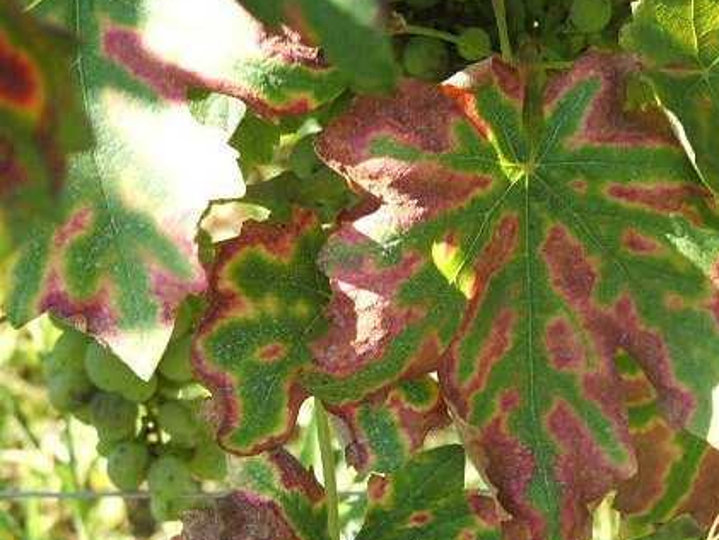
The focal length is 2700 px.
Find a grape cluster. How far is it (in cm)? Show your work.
Pixel: (140, 416)
Edge pixels: (65, 327), (200, 493)
Size in the image = √((200 − 65)² + (493 − 327)²) = 214 px
Real size ≈ 6.8 cm
Distance from the camera = focal length × real size / size in the image = 2700 × 6.8 / 214 = 85.8 cm
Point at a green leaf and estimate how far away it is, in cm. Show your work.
Pixel: (528, 281)
Edge pixels: (431, 86), (625, 475)
Size in the image = √((625 − 431)² + (475 − 86)²) = 435 px
Real size ≈ 11.7 cm
Distance from the camera = focal length × real size / size in the image = 2700 × 11.7 / 435 = 72.6 cm
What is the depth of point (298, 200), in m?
0.773
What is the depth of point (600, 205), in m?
0.734
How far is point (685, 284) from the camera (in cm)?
72.2
